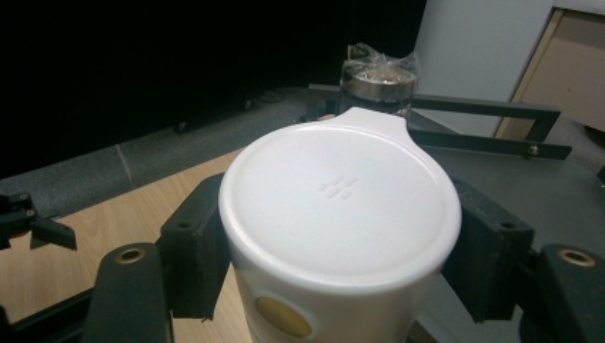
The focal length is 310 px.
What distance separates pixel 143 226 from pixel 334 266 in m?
0.438

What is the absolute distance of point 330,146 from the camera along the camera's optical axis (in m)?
0.094

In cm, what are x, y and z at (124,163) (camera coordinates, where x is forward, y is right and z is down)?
(145.2, -83.3, -3.7)

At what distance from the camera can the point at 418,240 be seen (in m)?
0.070

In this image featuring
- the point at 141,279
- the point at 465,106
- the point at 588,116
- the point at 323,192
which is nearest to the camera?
the point at 141,279

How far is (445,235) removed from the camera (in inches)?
2.79

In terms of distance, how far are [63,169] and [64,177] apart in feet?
0.239

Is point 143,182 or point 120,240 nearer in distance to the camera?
point 120,240

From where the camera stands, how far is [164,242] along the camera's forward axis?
7.3cm

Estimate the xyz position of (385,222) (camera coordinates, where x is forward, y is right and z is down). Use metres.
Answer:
(0.074, 0.020, 0.012)

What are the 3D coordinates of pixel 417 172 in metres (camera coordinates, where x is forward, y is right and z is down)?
(0.087, 0.032, 0.000)

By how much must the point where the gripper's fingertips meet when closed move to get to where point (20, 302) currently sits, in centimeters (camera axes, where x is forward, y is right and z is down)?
(22.5, -31.6, 13.6)

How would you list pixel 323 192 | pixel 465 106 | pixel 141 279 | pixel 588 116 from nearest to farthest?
1. pixel 141 279
2. pixel 323 192
3. pixel 465 106
4. pixel 588 116

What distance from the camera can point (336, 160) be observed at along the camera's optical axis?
9.0 cm

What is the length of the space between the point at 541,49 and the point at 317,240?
62.16 inches

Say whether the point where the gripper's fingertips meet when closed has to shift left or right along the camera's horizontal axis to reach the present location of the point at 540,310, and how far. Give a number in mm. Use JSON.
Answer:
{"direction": "right", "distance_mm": 43}

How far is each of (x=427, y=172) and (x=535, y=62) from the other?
155.8 cm

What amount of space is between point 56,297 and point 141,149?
1330 mm

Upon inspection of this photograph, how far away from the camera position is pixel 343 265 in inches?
2.56

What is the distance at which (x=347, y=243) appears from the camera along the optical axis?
6.9cm

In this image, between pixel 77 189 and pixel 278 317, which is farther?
pixel 77 189

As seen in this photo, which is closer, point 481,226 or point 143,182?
point 481,226

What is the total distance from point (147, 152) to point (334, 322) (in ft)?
5.405

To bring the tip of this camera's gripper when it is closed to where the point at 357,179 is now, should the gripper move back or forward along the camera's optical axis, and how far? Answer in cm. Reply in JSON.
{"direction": "back", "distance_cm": 2.8}

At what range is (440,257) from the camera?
0.067 meters

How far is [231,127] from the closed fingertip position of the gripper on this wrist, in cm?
167.5

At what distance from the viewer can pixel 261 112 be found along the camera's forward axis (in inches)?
73.30
